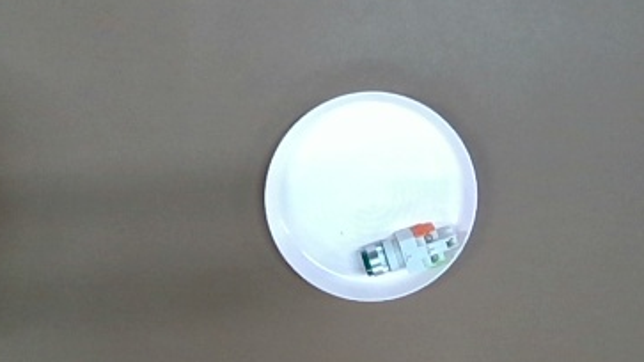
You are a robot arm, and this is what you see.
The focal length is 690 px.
**Question:** 3.3 inches: is the plate @ 369,165 wider than that?
1: No
2: Yes
**Answer:** 2: Yes

**Question:** What is the depth value of the plate @ 369,165?
1: 47 inches
2: 24 inches
**Answer:** 2: 24 inches

